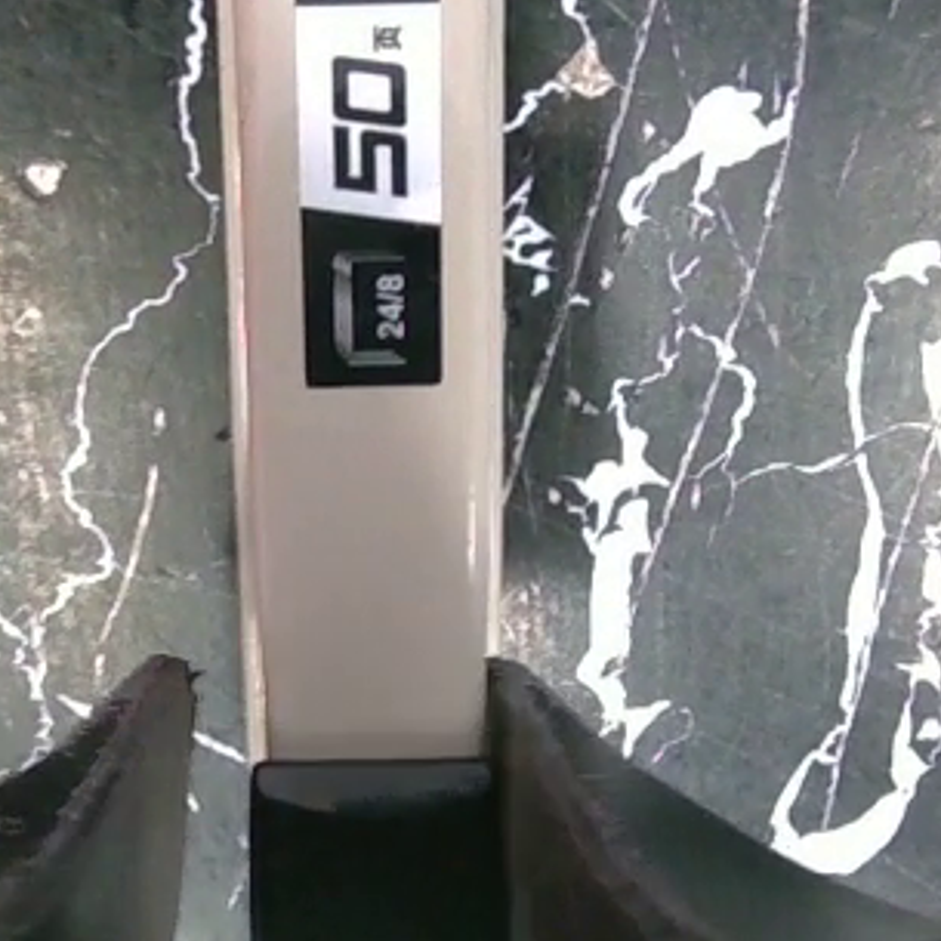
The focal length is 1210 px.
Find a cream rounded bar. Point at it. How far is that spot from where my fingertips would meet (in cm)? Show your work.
Where the fingertips would meet: at (340, 698), depth ≈ 14.9 cm
Cream rounded bar: at (359, 1), depth ≈ 11.4 cm
Forward = object depth - fingertip depth = 11.4 - 14.9 = -3.5 cm
Right of the fingertips ≈ 0.2 cm
Down from the fingertips ≈ -7.0 cm
Total distance = √(forward² + right² + down²) = √((-3.5)² + 0.2² + (-7.0)²) = 7.8 cm
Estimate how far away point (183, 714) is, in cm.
13.0
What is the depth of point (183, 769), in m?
0.131
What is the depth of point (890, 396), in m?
0.157
